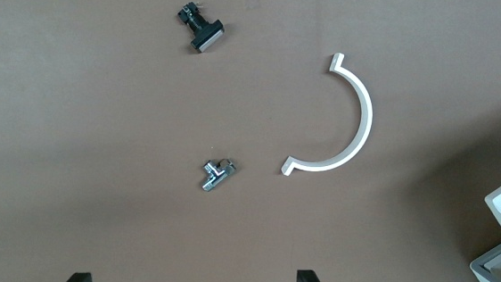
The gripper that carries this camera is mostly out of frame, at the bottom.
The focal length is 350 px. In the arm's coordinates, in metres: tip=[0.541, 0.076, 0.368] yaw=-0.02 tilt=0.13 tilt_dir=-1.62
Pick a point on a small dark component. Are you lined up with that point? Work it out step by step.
Small dark component: pixel (207, 32)
Where the gripper would land: (212, 136)
Gap right in the image: about -0.004 m
Gap up in the image: about 0.149 m
Image right, in the arm's axes = (cos(yaw), sin(yaw)) = (cos(-0.02), sin(-0.02)) = (1.000, -0.020)
Image up, in the arm's axes = (-sin(yaw), cos(yaw)) = (0.020, 1.000)
Move = gap right * image right + gap up * image up = -0.004 * (1.000, -0.020) + 0.149 * (0.020, 1.000) = (-0.001, 0.149) m
Target = tip + move = (0.541, 0.076) + (-0.001, 0.149) = (0.540, 0.225) m
Distance to move = sqrt((-0.001)^2 + 0.149^2) = 0.149 m
Lined up (within 0.02 m)? 0.149 >= 0.02, so no
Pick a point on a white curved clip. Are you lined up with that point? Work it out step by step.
White curved clip: pixel (291, 162)
Where the gripper would land: (212, 136)
Gap right in the image: about 0.119 m
Gap up in the image: about -0.040 m
Image right, in the arm's axes = (cos(yaw), sin(yaw)) = (cos(-0.02), sin(-0.02)) = (1.000, -0.020)
Image up, in the arm's axes = (-sin(yaw), cos(yaw)) = (0.020, 1.000)
Move = gap right * image right + gap up * image up = 0.119 * (1.000, -0.020) + (-0.040) * (0.020, 1.000) = (0.118, -0.042) m
Target = tip + move = (0.541, 0.076) + (0.118, -0.042) = (0.659, 0.034) m
Distance to move = sqrt(0.118^2 + (-0.042)^2) = 0.125 m
Lined up (within 0.02 m)? 0.125 >= 0.02, so no
